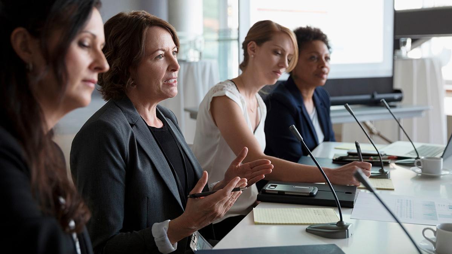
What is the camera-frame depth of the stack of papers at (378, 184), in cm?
186.7
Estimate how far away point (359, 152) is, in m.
1.95
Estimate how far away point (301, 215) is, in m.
1.45
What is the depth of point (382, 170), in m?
2.00
